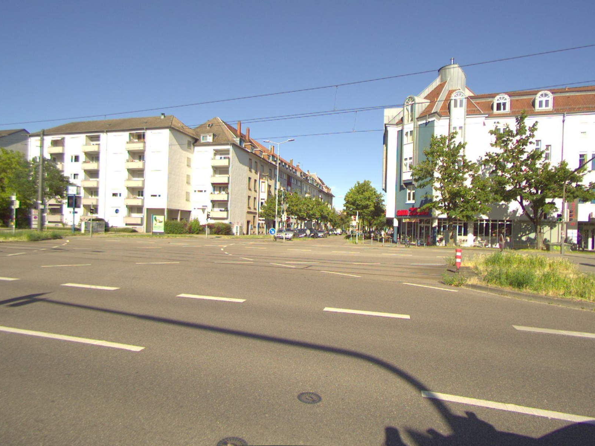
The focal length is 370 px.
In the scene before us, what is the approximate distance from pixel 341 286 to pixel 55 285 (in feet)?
20.7

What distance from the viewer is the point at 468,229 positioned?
138ft

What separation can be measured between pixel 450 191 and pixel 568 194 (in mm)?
10136

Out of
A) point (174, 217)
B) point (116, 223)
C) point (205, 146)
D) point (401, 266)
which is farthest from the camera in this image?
point (205, 146)

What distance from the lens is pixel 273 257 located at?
15.3 metres

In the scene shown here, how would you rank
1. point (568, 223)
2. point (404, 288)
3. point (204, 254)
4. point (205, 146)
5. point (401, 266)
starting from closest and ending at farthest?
point (404, 288)
point (401, 266)
point (204, 254)
point (568, 223)
point (205, 146)

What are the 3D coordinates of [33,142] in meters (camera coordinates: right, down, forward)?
(-43.80, -12.83, 58.53)

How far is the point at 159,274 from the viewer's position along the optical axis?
968 centimetres

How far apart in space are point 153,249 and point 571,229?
4142 centimetres

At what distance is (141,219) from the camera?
52886mm

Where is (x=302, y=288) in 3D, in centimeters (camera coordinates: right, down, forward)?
(10, 142, 825)

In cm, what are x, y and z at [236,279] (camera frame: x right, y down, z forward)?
(-153, 137, 912)

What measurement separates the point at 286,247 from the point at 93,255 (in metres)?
11.2

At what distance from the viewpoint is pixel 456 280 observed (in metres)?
9.69

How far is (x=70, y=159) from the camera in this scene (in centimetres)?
5656

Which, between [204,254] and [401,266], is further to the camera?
[204,254]

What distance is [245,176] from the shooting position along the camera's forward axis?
63927mm

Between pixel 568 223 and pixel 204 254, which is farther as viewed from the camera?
pixel 568 223

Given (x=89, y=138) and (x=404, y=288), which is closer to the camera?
(x=404, y=288)

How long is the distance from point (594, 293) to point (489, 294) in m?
1.95

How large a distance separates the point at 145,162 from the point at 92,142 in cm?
989

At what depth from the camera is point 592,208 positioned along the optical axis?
3851 cm

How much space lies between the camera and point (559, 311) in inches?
269
